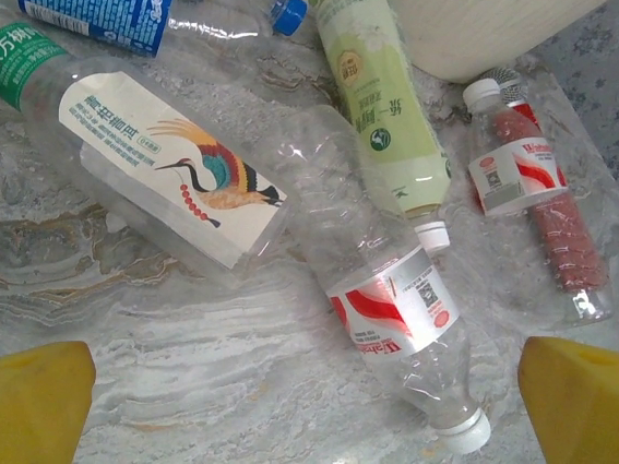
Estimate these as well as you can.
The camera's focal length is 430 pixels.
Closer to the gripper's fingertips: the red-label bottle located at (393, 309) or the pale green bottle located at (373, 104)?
The red-label bottle.
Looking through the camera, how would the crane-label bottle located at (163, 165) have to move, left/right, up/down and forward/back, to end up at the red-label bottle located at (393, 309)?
Right: 0.118m, then down: 0.078m, then forward: 0.032m.
